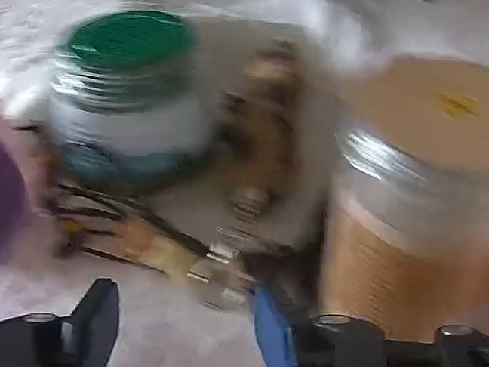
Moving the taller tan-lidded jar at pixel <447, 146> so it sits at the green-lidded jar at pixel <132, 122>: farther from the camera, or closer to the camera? farther
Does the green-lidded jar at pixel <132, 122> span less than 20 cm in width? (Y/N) Y
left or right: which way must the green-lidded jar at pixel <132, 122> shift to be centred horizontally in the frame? right
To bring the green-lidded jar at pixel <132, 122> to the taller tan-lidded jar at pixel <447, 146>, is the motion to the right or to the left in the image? right
